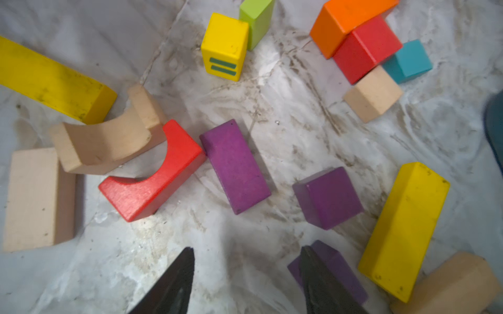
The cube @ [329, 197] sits 11 centimetres from the camera.
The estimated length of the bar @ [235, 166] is 6 centimetres.
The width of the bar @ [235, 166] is 3 centimetres.
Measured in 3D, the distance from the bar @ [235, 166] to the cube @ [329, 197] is 6 centimetres.
